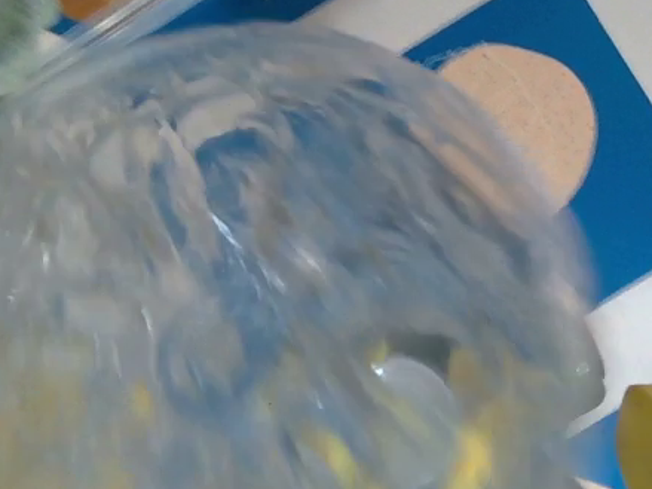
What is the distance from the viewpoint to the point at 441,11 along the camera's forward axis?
741 millimetres

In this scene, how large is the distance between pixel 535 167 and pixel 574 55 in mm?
153

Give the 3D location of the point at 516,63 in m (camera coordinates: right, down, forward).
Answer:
(0.248, -0.236, 0.736)

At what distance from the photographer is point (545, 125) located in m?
0.737

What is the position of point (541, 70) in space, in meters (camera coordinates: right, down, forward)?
(0.280, -0.226, 0.733)

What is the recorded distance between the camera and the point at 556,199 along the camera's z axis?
0.742 m

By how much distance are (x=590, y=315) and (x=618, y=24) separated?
1.242 ft

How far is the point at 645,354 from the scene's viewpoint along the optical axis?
2.433 ft

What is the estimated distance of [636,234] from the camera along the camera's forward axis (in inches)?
28.86

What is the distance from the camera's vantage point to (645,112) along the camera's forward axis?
72.1 cm

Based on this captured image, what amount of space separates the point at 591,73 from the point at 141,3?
59.9cm

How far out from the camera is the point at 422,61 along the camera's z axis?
0.749 meters

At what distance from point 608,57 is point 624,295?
308 mm

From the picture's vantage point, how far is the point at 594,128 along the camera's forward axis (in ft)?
2.396

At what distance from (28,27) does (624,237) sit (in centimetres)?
70.4

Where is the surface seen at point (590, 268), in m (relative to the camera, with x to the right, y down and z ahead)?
(0.342, 0.030, 0.743)

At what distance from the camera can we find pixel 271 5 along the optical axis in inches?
30.12

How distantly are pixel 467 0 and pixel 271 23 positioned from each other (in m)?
0.262
